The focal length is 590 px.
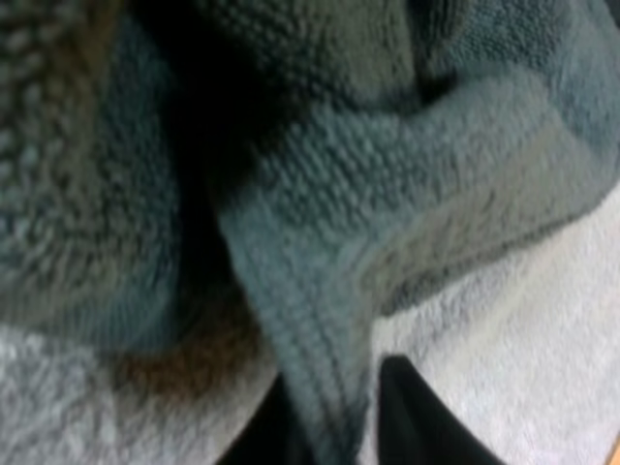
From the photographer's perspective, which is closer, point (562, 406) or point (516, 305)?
point (516, 305)

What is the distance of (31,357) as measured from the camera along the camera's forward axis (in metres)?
0.099

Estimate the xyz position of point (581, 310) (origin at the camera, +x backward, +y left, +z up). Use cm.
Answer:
(-27.0, -11.7, -3.1)

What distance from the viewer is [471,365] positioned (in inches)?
7.97

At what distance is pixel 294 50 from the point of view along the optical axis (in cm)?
9.2

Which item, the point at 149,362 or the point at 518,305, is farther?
the point at 518,305

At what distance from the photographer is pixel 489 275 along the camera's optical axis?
20.8cm

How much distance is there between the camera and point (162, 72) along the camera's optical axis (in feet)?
0.322

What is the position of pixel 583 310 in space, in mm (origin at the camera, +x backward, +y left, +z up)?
(-271, -119, -31)

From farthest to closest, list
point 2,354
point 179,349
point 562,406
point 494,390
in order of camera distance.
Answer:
point 562,406, point 494,390, point 179,349, point 2,354

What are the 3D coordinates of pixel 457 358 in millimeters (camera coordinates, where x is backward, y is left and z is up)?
(-196, -45, -38)

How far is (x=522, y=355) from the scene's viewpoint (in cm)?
23.0

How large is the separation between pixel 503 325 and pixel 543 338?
0.036 m

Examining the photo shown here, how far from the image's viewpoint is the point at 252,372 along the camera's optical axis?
5.30 inches

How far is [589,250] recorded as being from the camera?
0.271 meters

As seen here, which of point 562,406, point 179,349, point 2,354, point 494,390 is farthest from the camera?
point 562,406

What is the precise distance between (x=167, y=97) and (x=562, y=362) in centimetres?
21.8

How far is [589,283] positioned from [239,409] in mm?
201

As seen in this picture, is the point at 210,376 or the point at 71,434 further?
the point at 210,376

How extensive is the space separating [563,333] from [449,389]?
3.50 inches

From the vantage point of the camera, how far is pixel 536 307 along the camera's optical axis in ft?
0.773

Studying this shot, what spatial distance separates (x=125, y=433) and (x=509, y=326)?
0.499 feet

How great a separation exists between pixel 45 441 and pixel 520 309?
17.5cm
